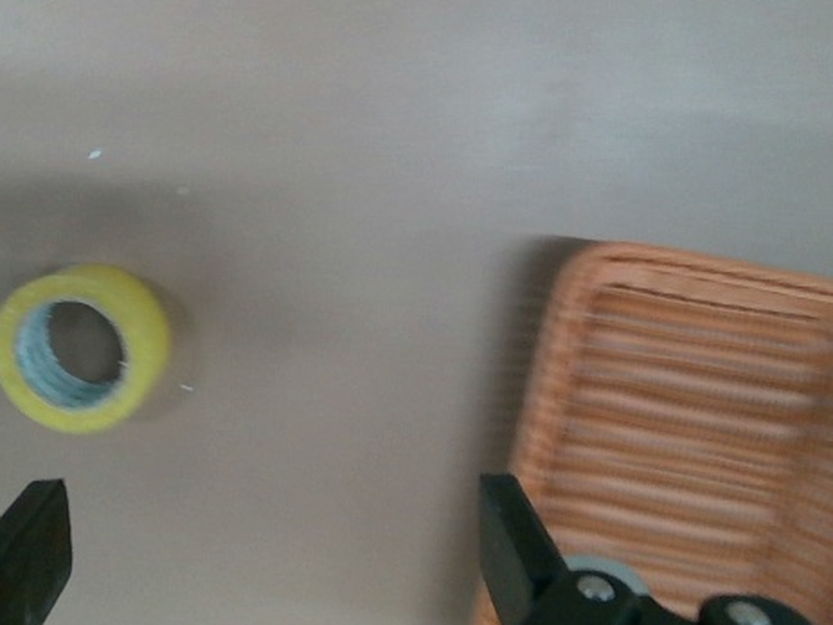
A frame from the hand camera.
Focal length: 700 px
The side offset from the fingertips to the tape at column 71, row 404 works out to 160 millimeters to the left.
The gripper's remaining advance to be level with the tape is 312 millimeters.
